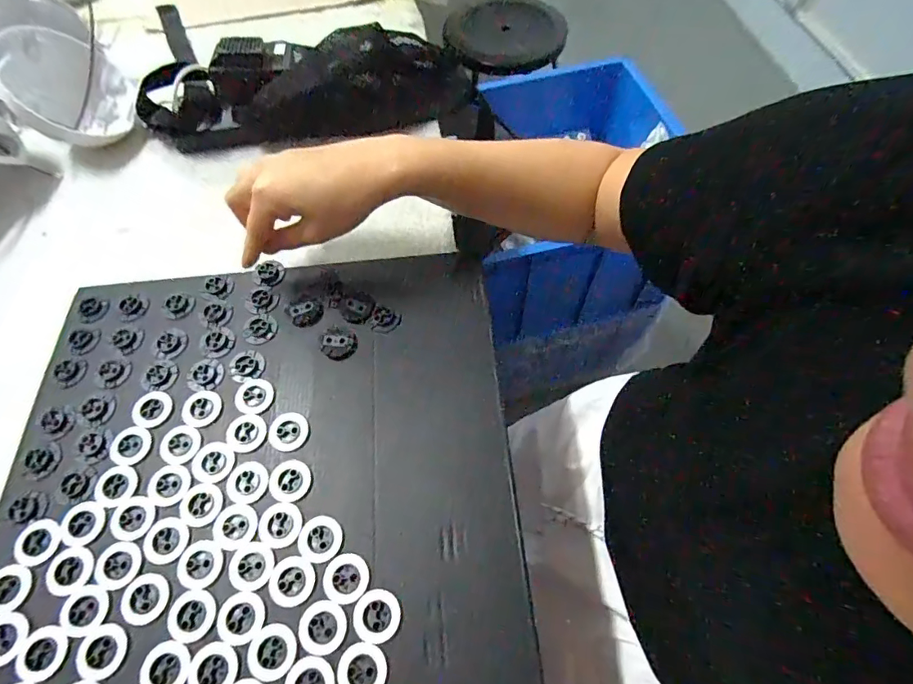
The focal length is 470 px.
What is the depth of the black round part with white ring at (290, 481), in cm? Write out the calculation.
Edges: (269, 481), (312, 481)
Actual size ~ 3.0 cm
Apparent size = 312 - 269 = 43 px
Distance from the camera = focal length * actual size / apparent size = 470 * 3.0 / 43 = 32.8 cm
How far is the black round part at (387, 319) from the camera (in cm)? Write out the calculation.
Edges: (369, 319), (401, 319)
Actual size ~ 2.7 cm
Apparent size = 401 - 369 = 32 px
Distance from the camera = focal length * actual size / apparent size = 470 * 2.7 / 32 = 39.7 cm
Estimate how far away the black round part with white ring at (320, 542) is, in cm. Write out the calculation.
Edges: (320, 515), (320, 563)
Actual size ~ 3.2 cm
Apparent size = 563 - 515 = 48 px
Distance from the camera = focal length * actual size / apparent size = 470 * 3.2 / 48 = 31.3 cm
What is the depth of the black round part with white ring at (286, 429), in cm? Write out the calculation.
Edges: (268, 431), (309, 431)
Actual size ~ 3.0 cm
Apparent size = 309 - 268 = 41 px
Distance from the camera = focal length * actual size / apparent size = 470 * 3.0 / 41 = 34.4 cm
